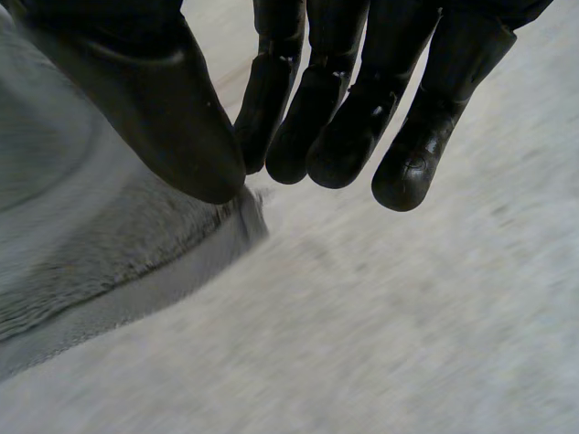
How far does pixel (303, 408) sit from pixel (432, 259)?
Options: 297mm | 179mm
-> 297mm
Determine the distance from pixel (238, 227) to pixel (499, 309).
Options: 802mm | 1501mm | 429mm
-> 429mm
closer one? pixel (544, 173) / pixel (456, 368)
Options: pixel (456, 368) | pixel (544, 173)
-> pixel (456, 368)
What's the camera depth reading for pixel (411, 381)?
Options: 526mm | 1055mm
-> 526mm
